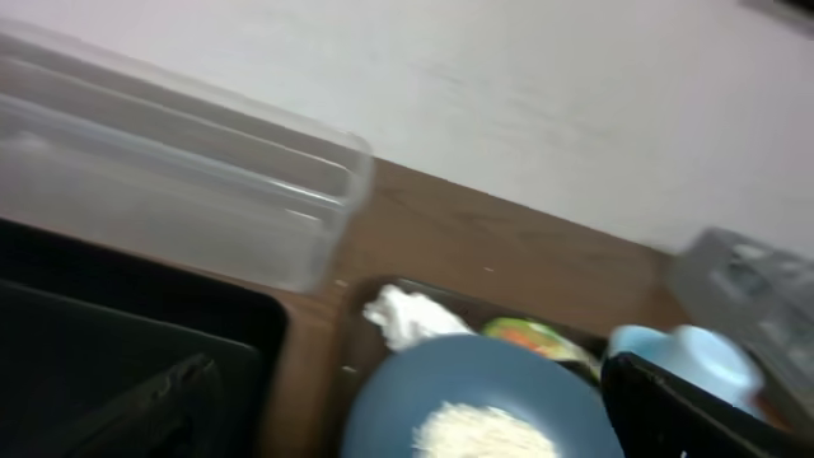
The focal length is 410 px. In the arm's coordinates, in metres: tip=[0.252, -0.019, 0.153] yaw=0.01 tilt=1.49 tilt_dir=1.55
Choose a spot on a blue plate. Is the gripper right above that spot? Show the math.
Blue plate: pixel (476, 370)
Going straight down, the gripper lands: below the image
Error right in the image ≈ 0.094 m
Error up in the image ≈ 0.125 m
Image right, in the arm's axes = (cos(yaw), sin(yaw)) = (cos(0.01), sin(0.01)) = (1.000, 0.010)
Image up, in the arm's axes = (-sin(yaw), cos(yaw)) = (-0.010, 1.000)
Move = error right * image right + error up * image up = 0.094 * (1.000, 0.010) + 0.125 * (-0.010, 1.000) = (0.093, 0.126) m
Target = tip + move = (0.252, -0.019) + (0.093, 0.126) = (0.345, 0.107) m
Length of the move = sqrt(0.093^2 + 0.126^2) = 0.157 m
Lined up (within 0.02 m)? 0.157 >= 0.02, so no
